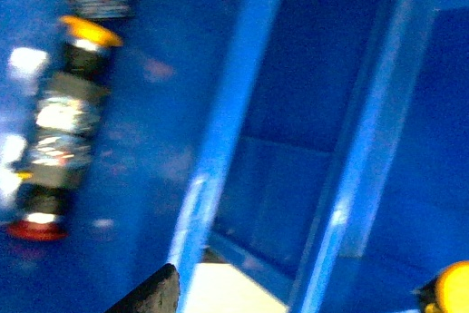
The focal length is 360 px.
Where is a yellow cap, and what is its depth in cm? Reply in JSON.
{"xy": [82, 29], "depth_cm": 24.5}
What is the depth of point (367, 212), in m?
0.587
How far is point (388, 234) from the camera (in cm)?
57.1
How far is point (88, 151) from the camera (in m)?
0.264
